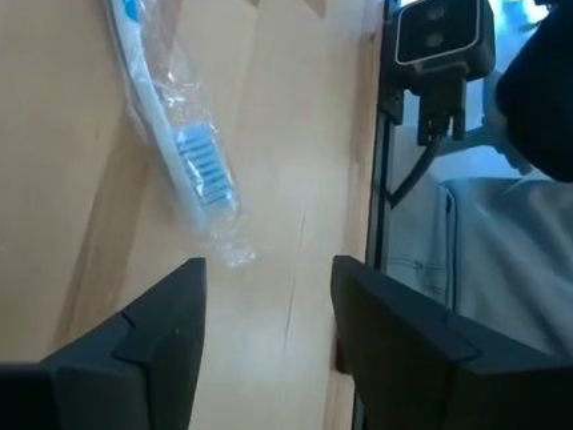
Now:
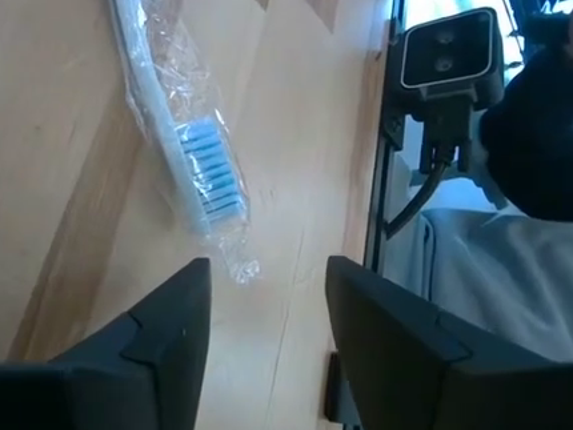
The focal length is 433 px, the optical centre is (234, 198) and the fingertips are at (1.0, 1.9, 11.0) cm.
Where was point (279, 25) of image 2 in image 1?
[270, 20]
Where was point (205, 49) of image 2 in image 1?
[200, 54]
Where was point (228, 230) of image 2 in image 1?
[221, 220]
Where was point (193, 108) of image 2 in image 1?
[187, 114]
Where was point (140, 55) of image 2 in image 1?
[139, 72]
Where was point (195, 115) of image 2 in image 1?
[189, 120]
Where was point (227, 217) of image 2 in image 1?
[219, 209]
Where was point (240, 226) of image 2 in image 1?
[232, 215]
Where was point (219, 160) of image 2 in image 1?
[211, 158]
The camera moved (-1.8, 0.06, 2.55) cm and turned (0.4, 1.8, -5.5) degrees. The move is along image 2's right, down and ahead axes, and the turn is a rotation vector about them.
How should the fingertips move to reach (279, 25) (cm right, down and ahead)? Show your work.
In image 1: (270, 20)
Lens distortion: small
Without the rotation = (270, 20) rotated by (-0.4, -1.8, 5.5) degrees = (273, 28)
Disparity in x = 273 - 279 = -6 px, too small to triangulate
Depth: about 14.7 cm
Right of the camera = (x - centre x) * depth / focal length = (279 - 234) * 14.7 / 433 = 1.5 cm
Down from the camera = (y - centre y) * depth / focal length = (25 - 198) * 14.7 / 433 = -5.9 cm
Offset = (right, down, depth) - fingertips = (1.5, -5.9, 14.7) - (1.0, 1.9, 11.0) = (0.5, -7.8, 3.7) cm
Between the fingers? no
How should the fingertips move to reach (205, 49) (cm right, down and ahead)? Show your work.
In image 1: (200, 54)
Lens distortion: small
Without the rotation = (200, 54) rotated by (-0.4, -1.8, 5.5) degrees = (200, 54)
Disparity in x = 200 - 205 = -5 px, too small to triangulate
Depth: about 12.1 cm
Right of the camera = (x - centre x) * depth / focal length = (205 - 234) * 12.1 / 433 = -0.8 cm
Down from the camera = (y - centre y) * depth / focal length = (49 - 198) * 12.1 / 433 = -4.2 cm
Offset = (right, down, depth) - fingertips = (-0.8, -4.2, 12.1) - (1.0, 1.9, 11.0) = (-1.8, -6.1, 1.1) cm
Between the fingers? no
